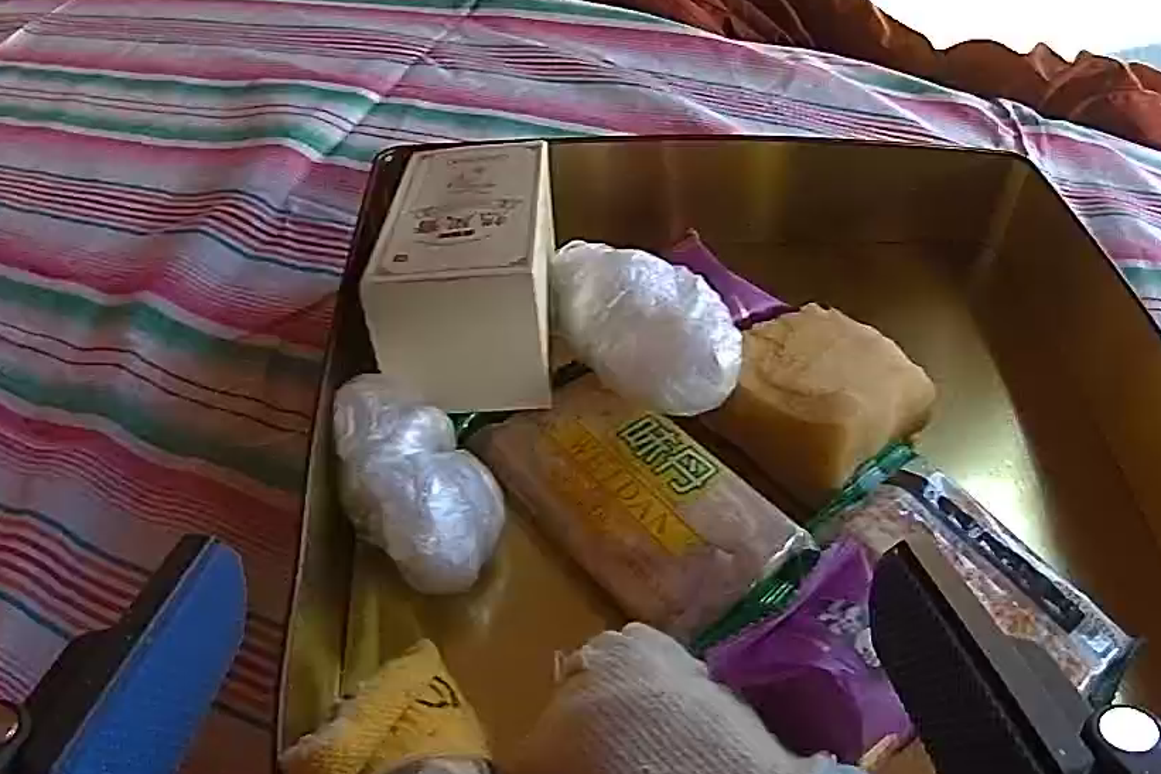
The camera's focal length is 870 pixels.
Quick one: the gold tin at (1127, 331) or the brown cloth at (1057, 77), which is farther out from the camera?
the brown cloth

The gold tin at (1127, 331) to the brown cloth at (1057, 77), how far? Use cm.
29.1 cm

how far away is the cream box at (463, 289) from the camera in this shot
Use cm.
24.3 cm

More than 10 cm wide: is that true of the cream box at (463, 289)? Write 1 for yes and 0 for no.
0

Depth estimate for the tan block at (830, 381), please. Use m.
0.256 m

